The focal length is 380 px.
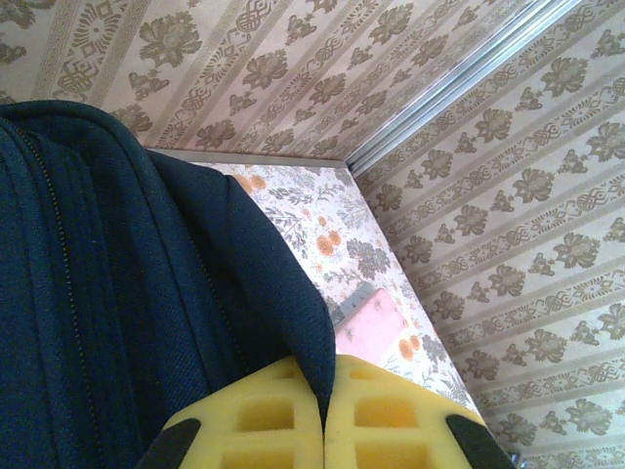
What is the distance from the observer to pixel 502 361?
784 mm

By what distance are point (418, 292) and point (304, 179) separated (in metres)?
0.39

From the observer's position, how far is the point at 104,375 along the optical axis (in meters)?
0.09

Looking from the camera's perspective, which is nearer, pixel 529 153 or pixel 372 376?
pixel 372 376

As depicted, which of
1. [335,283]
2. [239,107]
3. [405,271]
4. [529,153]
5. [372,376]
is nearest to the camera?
[372,376]

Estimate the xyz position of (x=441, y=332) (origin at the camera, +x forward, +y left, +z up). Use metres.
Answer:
(0.862, -0.286, -0.222)

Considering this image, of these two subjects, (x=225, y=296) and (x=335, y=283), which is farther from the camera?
(x=335, y=283)

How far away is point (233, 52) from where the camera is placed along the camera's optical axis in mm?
454

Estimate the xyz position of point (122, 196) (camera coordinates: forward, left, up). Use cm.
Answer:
(10.5, 5.4, 1.1)

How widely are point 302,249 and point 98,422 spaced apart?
21.41 inches

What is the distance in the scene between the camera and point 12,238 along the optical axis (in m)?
0.10

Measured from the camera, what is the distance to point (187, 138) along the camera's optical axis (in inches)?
22.21

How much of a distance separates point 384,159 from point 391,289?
1.061 ft

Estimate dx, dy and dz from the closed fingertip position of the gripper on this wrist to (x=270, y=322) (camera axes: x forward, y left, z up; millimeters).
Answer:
(-9, 12, 15)

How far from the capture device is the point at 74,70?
0.38 m

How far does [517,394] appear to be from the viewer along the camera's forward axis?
30.42 inches

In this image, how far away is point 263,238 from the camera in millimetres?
91

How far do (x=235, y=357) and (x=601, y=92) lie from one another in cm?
78.9

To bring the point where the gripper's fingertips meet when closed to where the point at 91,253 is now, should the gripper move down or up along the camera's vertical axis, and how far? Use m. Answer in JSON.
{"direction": "up", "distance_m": 0.029}

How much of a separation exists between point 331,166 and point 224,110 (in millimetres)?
338

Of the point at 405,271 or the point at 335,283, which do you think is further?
the point at 405,271

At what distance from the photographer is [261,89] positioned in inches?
21.25

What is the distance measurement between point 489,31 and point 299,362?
0.79 meters

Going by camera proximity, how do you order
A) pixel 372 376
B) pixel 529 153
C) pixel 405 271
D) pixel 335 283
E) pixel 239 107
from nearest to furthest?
pixel 372 376, pixel 239 107, pixel 335 283, pixel 529 153, pixel 405 271

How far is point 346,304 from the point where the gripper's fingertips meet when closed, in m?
0.55

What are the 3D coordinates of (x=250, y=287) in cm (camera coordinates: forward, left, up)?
(8.9, 1.5, -1.2)

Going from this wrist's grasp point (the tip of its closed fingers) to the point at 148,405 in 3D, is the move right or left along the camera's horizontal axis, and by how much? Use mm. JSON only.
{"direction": "left", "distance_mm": 42}
